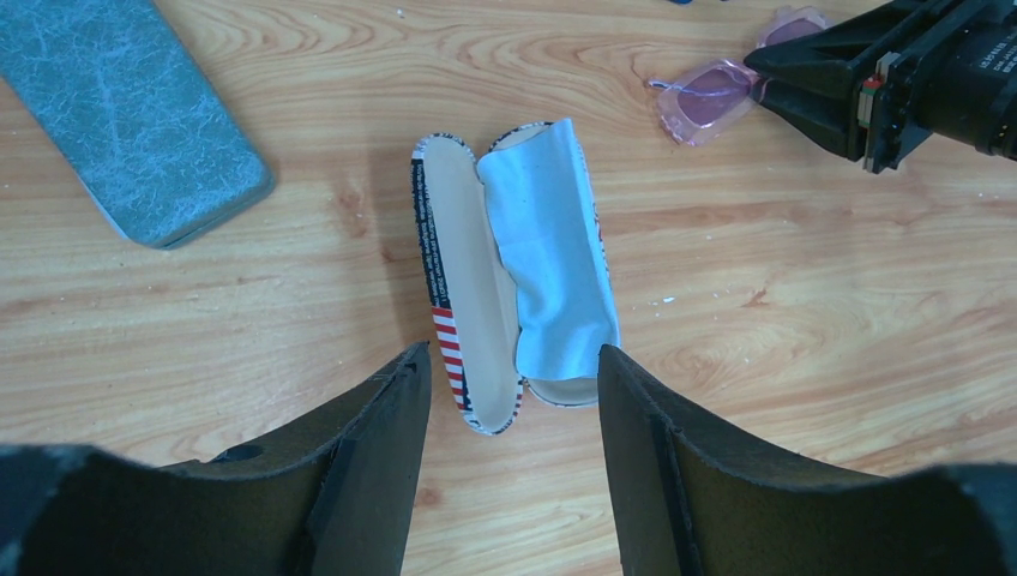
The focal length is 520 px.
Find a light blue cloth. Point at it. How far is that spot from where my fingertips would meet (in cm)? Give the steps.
Where the fingertips would meet: pixel (512, 353), depth: about 14.9 cm
Light blue cloth: pixel (535, 174), depth: about 28.8 cm
Forward = object depth - fingertip depth = 28.8 - 14.9 = 13.9 cm
Right of the fingertips: about 1.1 cm
Down from the fingertips: about -8.3 cm
Total distance = sqrt(forward^2 + right^2 + down^2) = sqrt(13.9^2 + 1.1^2 + (-8.3)^2) = 16.2 cm
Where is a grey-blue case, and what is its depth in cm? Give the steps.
Pixel: (107, 81)
Edge pixels: (61, 151), (190, 57)
Size in the image = sqrt((190 - 61)^2 + (151 - 57)^2) = 160 px
Real size: about 6.7 cm
Depth = focal length * real size / size in the image = 520 * 6.7 / 160 = 21.8 cm
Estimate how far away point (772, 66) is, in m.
0.322
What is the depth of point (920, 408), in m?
0.426
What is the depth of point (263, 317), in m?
0.273
